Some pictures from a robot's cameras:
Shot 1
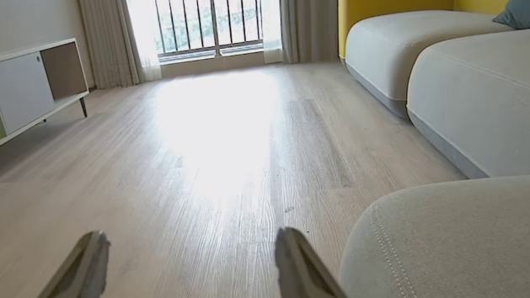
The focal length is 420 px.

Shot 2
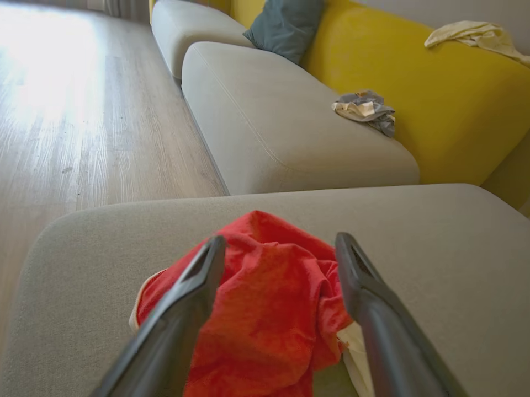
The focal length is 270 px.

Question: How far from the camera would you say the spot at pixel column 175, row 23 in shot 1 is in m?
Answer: 3.49 m

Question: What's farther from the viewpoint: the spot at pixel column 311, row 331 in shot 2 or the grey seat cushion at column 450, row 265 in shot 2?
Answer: The grey seat cushion at column 450, row 265 in shot 2

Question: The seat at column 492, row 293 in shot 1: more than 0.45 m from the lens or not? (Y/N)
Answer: N

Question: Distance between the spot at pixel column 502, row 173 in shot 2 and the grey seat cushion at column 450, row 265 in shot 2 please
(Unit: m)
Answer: 0.64 m

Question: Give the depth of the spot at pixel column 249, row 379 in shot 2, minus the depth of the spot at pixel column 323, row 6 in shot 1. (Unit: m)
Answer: -3.17 m

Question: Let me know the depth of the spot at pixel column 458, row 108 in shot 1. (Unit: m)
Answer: 1.22 m

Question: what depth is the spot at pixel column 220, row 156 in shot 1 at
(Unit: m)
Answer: 1.64 m

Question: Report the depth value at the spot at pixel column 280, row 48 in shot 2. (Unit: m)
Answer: 1.23 m

